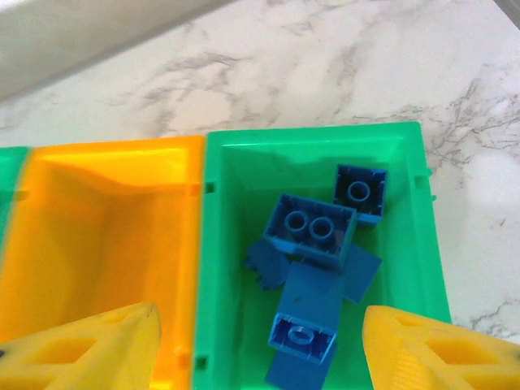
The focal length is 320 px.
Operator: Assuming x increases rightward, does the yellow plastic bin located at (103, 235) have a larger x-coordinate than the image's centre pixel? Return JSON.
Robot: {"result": "no"}
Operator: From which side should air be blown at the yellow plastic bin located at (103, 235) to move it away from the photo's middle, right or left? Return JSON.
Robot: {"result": "right"}
